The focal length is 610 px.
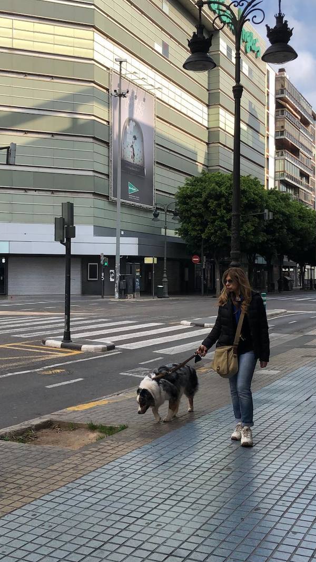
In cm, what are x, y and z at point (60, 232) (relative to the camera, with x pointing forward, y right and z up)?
(1452, -234, 118)

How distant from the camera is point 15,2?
43.9m

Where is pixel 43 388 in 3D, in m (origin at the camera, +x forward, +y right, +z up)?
(9.48, -1.78, -1.68)

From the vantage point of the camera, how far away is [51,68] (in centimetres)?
4495

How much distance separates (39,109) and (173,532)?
4404 cm

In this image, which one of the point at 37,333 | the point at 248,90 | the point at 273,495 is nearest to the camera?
the point at 273,495

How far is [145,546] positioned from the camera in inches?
147

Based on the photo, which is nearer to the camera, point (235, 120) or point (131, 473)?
point (131, 473)

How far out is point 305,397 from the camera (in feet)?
27.2

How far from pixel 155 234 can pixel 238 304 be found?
48.3 meters

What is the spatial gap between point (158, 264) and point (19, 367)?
43.4 m

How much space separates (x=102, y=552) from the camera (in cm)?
366

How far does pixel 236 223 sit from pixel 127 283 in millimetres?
30252

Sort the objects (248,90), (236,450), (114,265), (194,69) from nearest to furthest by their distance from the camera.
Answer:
(236,450) < (194,69) < (114,265) < (248,90)

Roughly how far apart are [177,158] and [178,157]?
0.95 ft

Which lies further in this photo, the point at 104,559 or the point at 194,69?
the point at 194,69

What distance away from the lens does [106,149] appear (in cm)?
4773

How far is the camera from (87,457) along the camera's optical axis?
5.55m

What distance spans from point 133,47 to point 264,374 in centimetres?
4577

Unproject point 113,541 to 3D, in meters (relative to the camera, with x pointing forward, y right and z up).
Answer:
(3.82, -0.28, -1.63)

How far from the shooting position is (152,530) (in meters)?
3.99

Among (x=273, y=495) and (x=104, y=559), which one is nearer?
(x=104, y=559)

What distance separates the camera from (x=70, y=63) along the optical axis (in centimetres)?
4530
